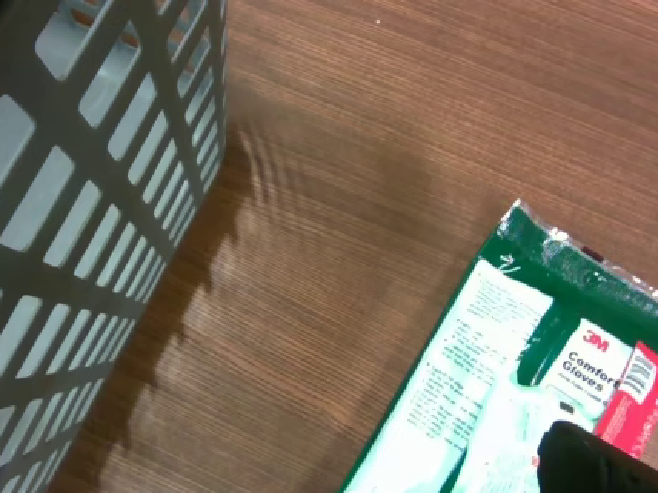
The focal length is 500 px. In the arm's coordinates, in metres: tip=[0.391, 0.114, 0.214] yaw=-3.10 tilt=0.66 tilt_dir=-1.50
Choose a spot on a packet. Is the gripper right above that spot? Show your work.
Packet: at (543, 294)
Spot straight below the gripper: (286, 403)
Offset right in the picture ≈ 0.166 m
Offset up in the picture ≈ 0.070 m
Picture right, in the arm's axes = (cos(yaw), sin(yaw)) = (cos(-3.10), sin(-3.10)) = (-0.999, -0.042)
Picture up, in the arm's axes = (-sin(yaw), cos(yaw)) = (0.042, -0.999)
Move = offset right × picture right + offset up × picture up = 0.166 × (-0.999, -0.042) + 0.070 × (0.042, -0.999) = (-0.163, -0.077) m
New position = tip + move = (0.391, 0.114) + (-0.163, -0.077) = (0.228, 0.037) m
Length of the move = √((-0.163)² + (-0.077)²) = 0.180 m
Lined up (within 0.02 m)? 0.180 ≥ 0.02, so no
